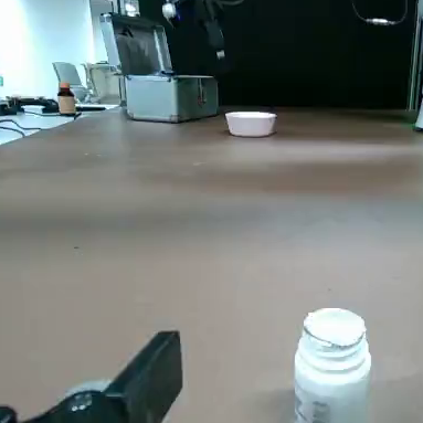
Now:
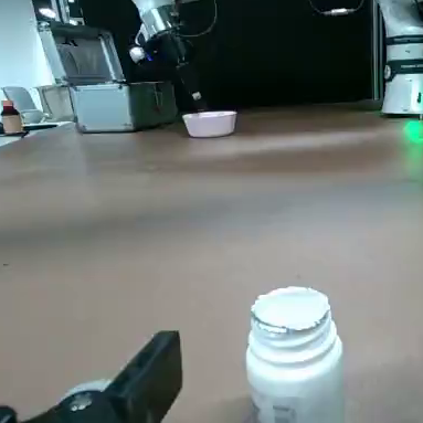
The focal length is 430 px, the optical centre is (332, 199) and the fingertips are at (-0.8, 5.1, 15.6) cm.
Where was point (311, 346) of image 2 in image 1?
[348, 358]
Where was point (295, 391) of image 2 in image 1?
[331, 392]
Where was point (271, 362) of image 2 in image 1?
[315, 367]
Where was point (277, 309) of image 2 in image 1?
[325, 326]
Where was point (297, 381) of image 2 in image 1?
[334, 385]
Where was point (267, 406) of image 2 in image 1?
[308, 401]
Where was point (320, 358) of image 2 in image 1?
[354, 369]
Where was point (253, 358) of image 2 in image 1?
[301, 362]
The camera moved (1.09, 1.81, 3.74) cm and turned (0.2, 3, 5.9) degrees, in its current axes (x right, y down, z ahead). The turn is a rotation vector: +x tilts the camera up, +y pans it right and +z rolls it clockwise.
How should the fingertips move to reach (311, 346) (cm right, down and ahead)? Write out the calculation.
Match in image 1: (348, 358)
Lens distortion: small
Corrected for the turn = (348, 358) rotated by (-0.2, -3, -5.9) degrees = (342, 358)
Disparity in x = 342 - 311 = 31 px
Pixels from centre = 342 - 332 = 10 px
Depth = (focal length · move right - pixels from centre · move ahead) / disparity = (430 · 1.09 - 10 · 3.74) / 31 = (468.7 - 37.4) / 31 = 431.3 / 31 = 13.9 cm
Right of the camera = (x - centre x) · depth / focal length = (311 - 332) · 13.9 / 430 = -0.7 cm
Down from the camera = (y - centre y) · depth / focal length = (346 - 199) · 13.9 / 430 = 4.8 cm
From the fingertips = (right, down, depth) - fingertips = (-0.7, 4.8, 13.9) - (-0.8, 5.1, 15.6) = (0.1, -0.3, -1.7) cm
If I closed now, would that point be between the fingertips? yes
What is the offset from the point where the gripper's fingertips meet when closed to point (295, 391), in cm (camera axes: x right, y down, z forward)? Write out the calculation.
Match in image 1: (331, 392)
Lens distortion: small
Corrected for the turn = (331, 392) rotated by (-0.2, -3, -5.9) degrees = (328, 394)
Disparity in x = 328 - 295 = 33 px
Pixels from centre = 328 - 332 = -4 px
Depth = (focal length · move right - pixels from centre · move ahead) / disparity = (430 · 1.09 - (-4) · 3.74) / 33 = (468.7 - (-14.96)) / 33 = 483.66 / 33 = 14.7 cm
Right of the camera = (x - centre x) · depth / focal length = (295 - 332) · 14.7 / 430 = -1.3 cm
Down from the camera = (y - centre y) · depth / focal length = (391 - 199) · 14.7 / 430 = 6.6 cm
From the fingertips = (right, down, depth) - fingertips = (-1.3, 6.6, 14.7) - (-0.8, 5.1, 15.6) = (-0.5, 1.5, -0.9) cm
If I closed now, would that point be between the fingertips? maybe
